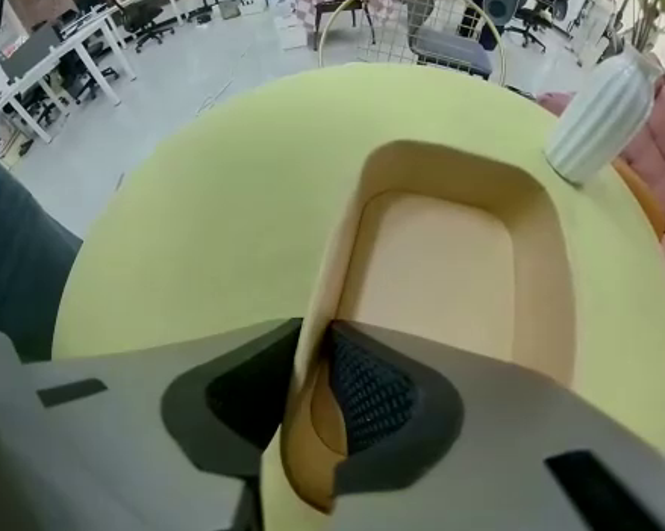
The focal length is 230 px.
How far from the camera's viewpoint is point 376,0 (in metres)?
1.01

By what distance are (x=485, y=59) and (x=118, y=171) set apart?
2.22 meters

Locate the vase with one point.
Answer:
[599, 114]

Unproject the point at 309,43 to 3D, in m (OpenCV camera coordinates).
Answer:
(-0.175, -1.870, 1.357)

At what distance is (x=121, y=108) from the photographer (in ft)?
4.15

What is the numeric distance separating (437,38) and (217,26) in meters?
3.04

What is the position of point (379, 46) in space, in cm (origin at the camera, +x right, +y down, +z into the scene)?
(46.0, -190.3, 142.0)

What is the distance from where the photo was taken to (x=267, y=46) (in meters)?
1.45

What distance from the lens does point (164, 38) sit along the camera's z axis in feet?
5.72

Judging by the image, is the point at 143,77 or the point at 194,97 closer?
the point at 194,97

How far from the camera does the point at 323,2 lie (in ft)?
3.24

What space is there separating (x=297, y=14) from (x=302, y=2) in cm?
12.1

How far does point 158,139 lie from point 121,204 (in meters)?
1.58

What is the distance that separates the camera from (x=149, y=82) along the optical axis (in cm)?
136.8

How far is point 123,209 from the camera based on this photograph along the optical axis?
5.75 inches

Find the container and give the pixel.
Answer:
[455, 265]

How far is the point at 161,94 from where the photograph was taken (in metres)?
1.29
